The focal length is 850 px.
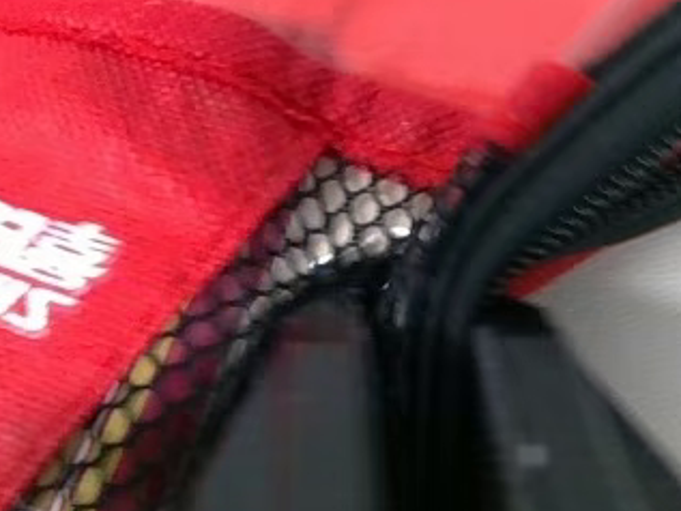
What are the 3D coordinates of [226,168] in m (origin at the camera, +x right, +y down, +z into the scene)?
(-0.012, -0.010, 0.093)

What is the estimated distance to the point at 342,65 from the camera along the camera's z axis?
0.337 ft

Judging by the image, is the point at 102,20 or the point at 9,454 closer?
the point at 9,454

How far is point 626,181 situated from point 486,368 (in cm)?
2.5

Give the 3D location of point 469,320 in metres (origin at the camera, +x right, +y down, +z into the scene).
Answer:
(0.012, 0.006, 0.082)

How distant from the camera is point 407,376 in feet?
0.269

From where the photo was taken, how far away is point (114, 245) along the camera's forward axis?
0.294ft

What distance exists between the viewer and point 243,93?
3.80 inches

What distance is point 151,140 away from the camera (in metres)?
0.095

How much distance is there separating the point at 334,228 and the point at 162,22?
3.4 cm

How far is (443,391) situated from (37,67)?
65 mm

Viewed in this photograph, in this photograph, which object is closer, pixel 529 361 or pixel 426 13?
pixel 529 361

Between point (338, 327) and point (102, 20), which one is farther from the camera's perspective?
point (102, 20)

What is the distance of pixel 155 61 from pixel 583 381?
61 mm

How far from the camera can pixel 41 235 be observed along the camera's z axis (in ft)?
0.301

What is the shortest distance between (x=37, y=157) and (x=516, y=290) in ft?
0.185

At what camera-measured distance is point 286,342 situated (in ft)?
0.256

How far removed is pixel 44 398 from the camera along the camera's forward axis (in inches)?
3.20

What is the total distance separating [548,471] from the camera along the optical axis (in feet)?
0.215

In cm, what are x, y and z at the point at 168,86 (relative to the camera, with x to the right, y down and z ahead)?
(-2.0, -2.0, 9.8)
